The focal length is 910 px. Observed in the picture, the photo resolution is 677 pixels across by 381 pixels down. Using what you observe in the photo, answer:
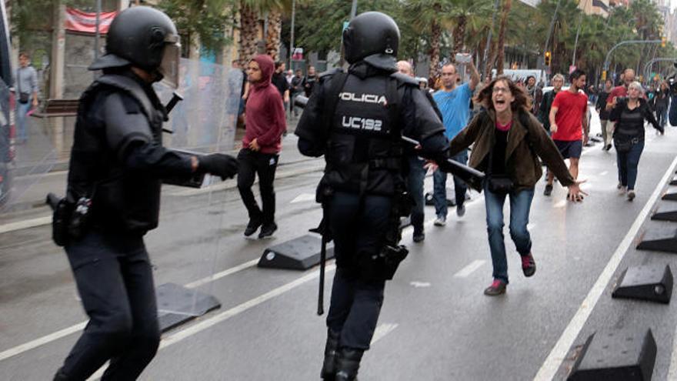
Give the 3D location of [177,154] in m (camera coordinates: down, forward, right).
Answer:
(-0.14, 3.52, -0.62)

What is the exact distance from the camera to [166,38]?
371cm

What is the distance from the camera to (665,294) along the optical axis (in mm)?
6922

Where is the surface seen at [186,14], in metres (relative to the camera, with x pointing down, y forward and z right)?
(-4.27, 22.14, -3.69)

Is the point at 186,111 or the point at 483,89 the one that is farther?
the point at 483,89

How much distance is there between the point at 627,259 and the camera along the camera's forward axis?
880 centimetres

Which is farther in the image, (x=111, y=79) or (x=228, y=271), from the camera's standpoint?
(x=228, y=271)

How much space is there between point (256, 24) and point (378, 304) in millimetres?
20430

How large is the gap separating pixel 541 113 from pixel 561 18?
62.8 meters

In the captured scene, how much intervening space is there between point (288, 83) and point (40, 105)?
10151 mm

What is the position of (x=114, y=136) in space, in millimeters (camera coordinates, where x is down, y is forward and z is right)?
(-203, 3443, -846)

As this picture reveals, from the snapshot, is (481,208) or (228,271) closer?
(228,271)

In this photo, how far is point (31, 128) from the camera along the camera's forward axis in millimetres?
6398

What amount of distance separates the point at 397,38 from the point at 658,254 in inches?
218

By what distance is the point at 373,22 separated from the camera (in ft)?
14.9

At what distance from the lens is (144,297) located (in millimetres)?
3713

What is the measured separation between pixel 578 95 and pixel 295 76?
60.7 ft

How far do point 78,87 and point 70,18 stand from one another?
4.32 m

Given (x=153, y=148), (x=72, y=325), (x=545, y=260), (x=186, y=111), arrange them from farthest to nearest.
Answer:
(x=545, y=260) > (x=72, y=325) > (x=186, y=111) > (x=153, y=148)

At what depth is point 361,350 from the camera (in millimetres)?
4484

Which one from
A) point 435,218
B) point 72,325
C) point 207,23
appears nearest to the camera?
point 72,325

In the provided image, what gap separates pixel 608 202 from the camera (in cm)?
1327

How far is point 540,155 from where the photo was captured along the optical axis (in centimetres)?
703
